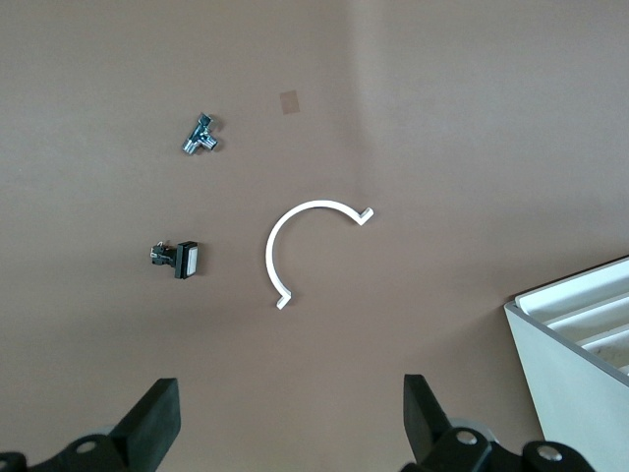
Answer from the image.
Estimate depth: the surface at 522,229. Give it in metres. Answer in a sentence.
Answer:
Measured from the camera, the surface at 522,229 is 0.574 m away.
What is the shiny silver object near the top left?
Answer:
A T-shaped metal fitting
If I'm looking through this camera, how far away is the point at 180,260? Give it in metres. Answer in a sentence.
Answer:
The camera sees the point at 180,260 at a depth of 0.538 m.
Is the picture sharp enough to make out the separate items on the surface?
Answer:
Yes, it's reasonably sharp
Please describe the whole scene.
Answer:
A few small parts lie spread out on a plain brownish surface, including a curved white piece, a shiny metal fitting and a small black part with a pale face. Two black gripper fingers reach in from the bottom edge. On the right is part of a pale box with ridges or dividers inside.
